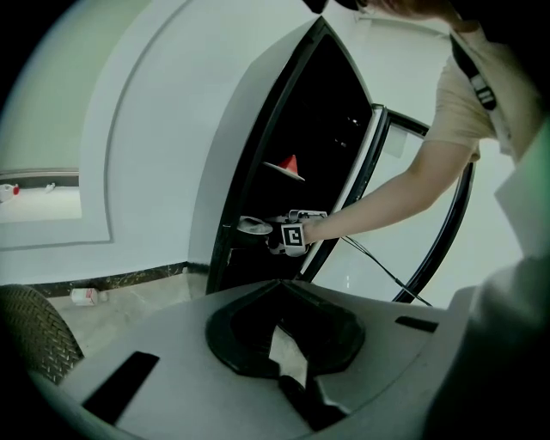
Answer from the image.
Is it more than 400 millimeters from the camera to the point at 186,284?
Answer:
Yes
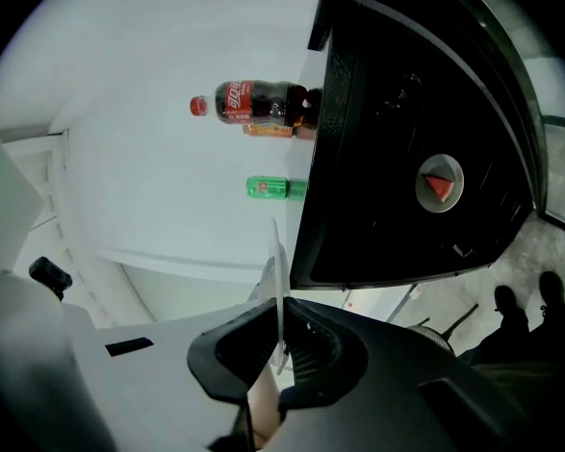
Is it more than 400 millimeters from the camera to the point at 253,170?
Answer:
Yes
